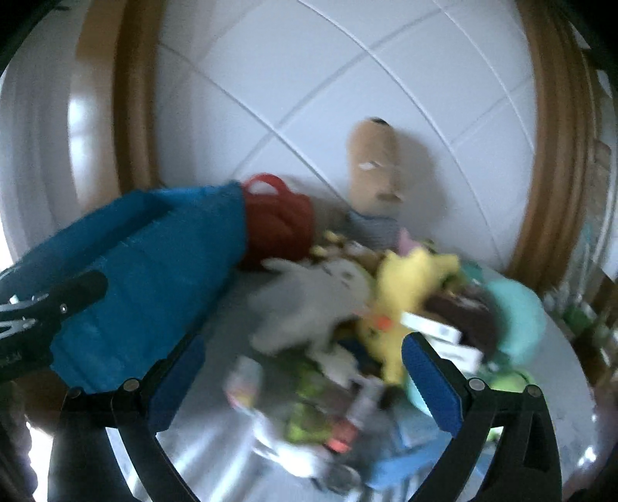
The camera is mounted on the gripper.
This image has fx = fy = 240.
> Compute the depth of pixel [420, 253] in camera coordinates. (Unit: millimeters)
389 mm
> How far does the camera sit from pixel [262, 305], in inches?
18.3 in
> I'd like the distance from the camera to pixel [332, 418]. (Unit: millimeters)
310 mm
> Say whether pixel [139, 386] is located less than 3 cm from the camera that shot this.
No
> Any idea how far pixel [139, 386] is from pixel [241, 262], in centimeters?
67.5 cm
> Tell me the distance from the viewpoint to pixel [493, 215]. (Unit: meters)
0.747 m
